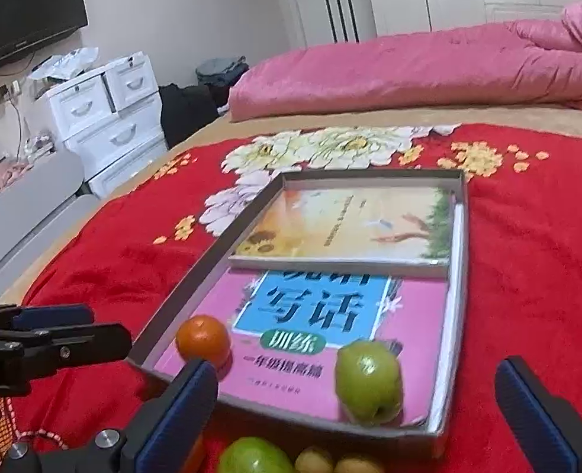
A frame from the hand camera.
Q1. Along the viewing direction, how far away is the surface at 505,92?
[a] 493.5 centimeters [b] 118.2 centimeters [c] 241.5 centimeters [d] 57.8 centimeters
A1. d

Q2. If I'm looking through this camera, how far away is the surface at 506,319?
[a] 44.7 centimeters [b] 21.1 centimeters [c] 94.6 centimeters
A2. b

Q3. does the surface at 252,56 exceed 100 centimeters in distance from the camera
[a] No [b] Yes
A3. b

